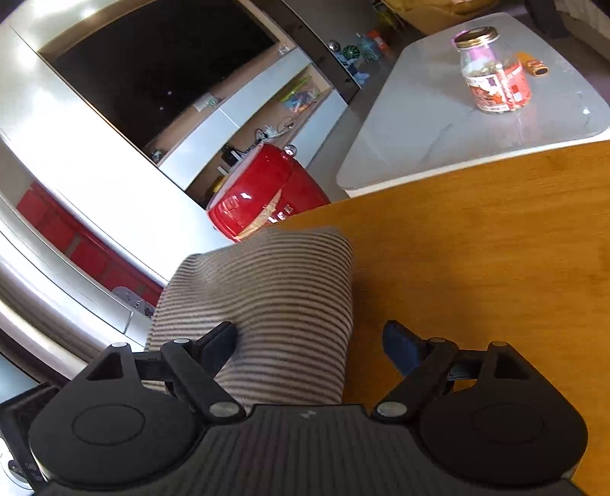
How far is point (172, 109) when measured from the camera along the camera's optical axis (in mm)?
1441

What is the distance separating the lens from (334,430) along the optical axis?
4.8 cm

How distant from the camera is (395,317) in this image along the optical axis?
16.5 cm

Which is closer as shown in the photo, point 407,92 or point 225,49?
point 407,92

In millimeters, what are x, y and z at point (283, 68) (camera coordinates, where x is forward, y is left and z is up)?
(1901, 192, 1522)

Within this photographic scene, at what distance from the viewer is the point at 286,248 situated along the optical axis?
0.513 ft

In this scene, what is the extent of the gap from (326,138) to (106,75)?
170.6 cm

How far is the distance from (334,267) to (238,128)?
1.78 m

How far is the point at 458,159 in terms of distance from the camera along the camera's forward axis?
1.251 feet

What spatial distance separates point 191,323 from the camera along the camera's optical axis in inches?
6.10

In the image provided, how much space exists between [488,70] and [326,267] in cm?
45.0

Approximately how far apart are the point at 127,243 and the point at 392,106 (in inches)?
52.84

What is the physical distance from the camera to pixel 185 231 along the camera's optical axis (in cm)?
142.0

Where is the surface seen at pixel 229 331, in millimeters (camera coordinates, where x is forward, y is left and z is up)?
(121, 35, -32)

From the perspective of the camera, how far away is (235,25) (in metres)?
1.68

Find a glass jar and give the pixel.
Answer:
[492, 73]

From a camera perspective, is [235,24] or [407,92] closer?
[407,92]

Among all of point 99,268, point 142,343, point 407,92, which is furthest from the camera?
point 99,268
